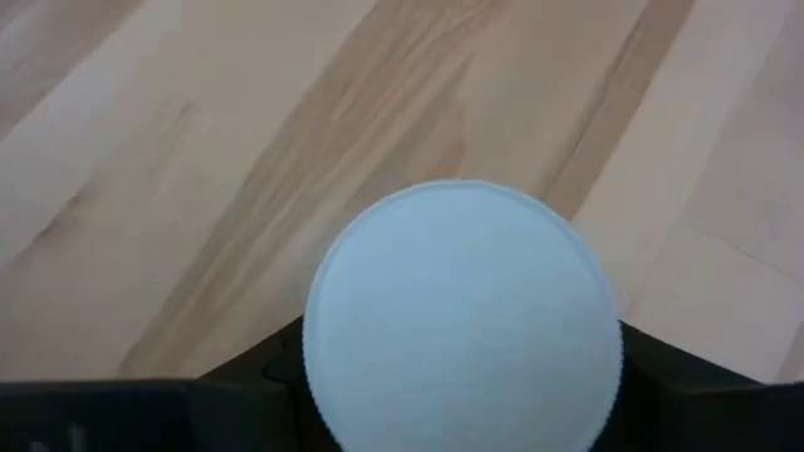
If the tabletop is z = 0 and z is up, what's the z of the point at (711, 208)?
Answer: 0mm
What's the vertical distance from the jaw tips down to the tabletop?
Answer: 17mm
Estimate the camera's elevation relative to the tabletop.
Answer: 128mm
